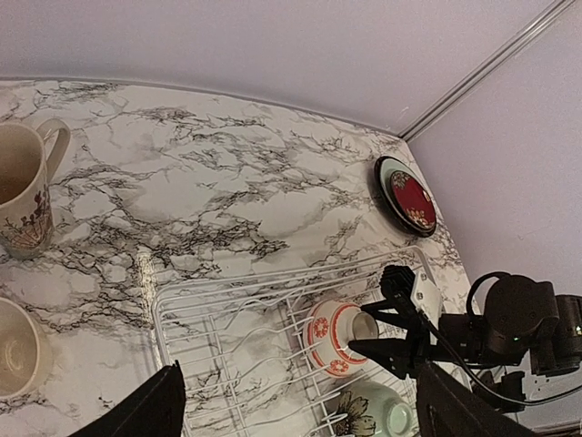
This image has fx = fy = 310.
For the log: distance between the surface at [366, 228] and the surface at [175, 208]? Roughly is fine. Approx. 37 cm
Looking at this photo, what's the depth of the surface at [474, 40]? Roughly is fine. Approx. 59 cm
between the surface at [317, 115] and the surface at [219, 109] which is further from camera The surface at [317, 115]
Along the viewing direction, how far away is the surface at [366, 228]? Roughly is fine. Approx. 60 cm
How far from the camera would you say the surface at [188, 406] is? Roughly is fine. Approx. 29 cm
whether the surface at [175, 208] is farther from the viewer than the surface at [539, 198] No
